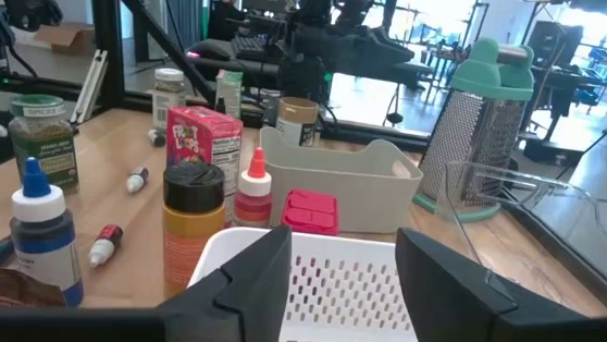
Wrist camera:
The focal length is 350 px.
What depth does the camera see pixel 164,37 at?
=> ~26.6 inches
Does the camera see pixel 320,157 at a greater distance than pixel 523,7? Reply YES or NO.
=> NO
What is the distance between pixel 158,137 and pixel 89,111, measured point to point?
=> ~6.7 inches
What's the distance to pixel 89,111 from the camera position?
=> ~25.5 inches
If you stretched a string from pixel 443,329 straight to pixel 523,7, how long would it be?
=> ~193.7 inches
Estimate the camera's range to pixel 158,137.
=> ~22.9 inches
Now determine: pixel 443,329 or pixel 309,253, which is farther from the camera?
=> Pixel 309,253
